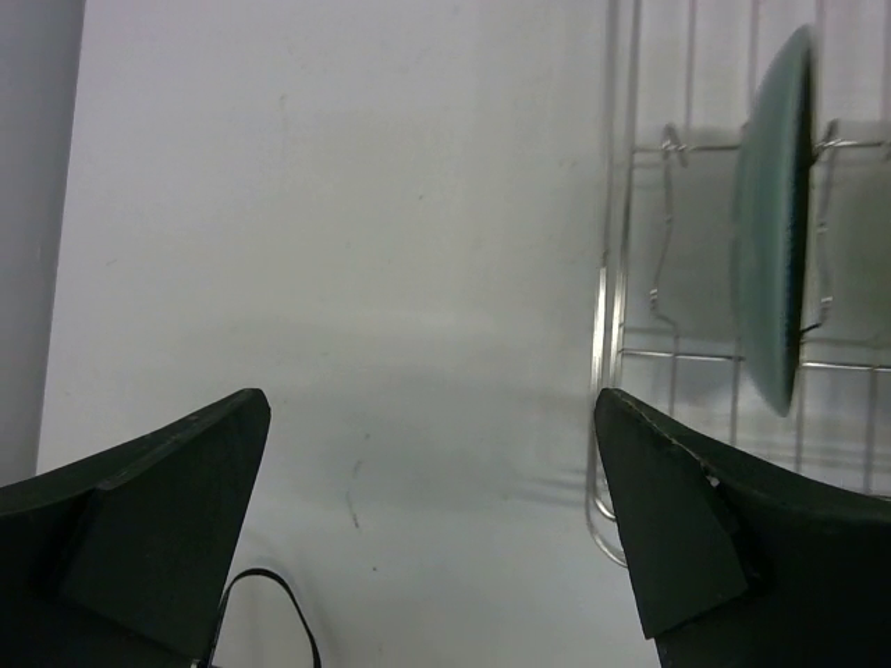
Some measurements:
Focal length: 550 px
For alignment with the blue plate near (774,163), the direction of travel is right.
